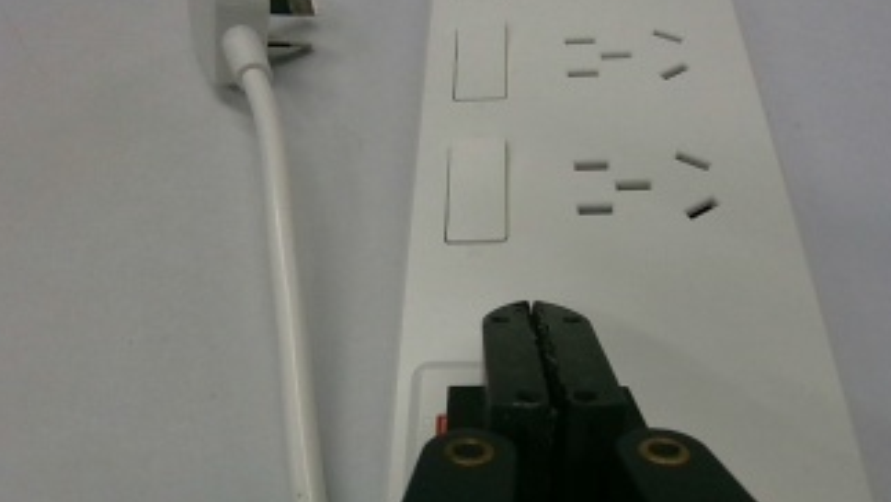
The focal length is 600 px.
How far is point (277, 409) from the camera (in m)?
0.142
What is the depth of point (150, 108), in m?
0.195
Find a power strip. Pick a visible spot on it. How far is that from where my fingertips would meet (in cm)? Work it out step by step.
Where the fingertips would meet: at (526, 349), depth ≈ 11.2 cm
Power strip: at (602, 208), depth ≈ 13.4 cm
Forward = object depth - fingertip depth = 13.4 - 11.2 = 2.2 cm
Right of the fingertips ≈ 1.9 cm
Down from the fingertips ≈ -3.0 cm
Straight-line distance = √(forward² + right² + down²) = √(2.2² + 1.9² + (-3.0)²) = 4.2 cm
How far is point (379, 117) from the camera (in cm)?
18.6
